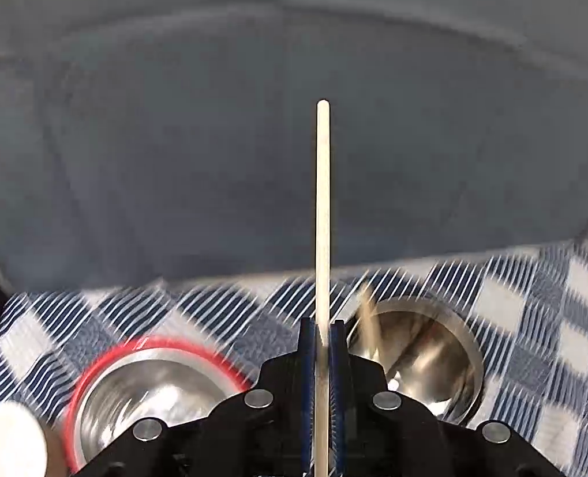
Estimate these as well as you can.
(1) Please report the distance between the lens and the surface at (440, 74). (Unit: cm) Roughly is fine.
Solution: The camera is 25 cm from the surface at (440, 74).
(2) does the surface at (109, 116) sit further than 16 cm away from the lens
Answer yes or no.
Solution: yes
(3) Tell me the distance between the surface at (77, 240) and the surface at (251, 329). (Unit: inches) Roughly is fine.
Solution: It's about 9 in.
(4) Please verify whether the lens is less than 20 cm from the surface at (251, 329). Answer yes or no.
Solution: no
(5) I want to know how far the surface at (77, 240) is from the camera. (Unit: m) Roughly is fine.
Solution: Roughly 0.34 m from the viewpoint.
